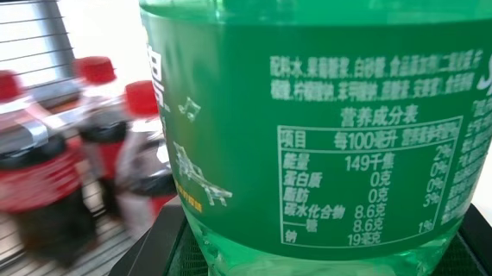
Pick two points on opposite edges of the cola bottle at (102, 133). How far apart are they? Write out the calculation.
Actual size ≈ 13.3 cm
Opposite edges: (100, 56), (105, 207)
Size in pixels = √((105 − 100)² + (207 − 56)²) = 151 px
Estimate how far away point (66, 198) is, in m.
0.259
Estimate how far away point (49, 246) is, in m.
0.266
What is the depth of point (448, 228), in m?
0.061
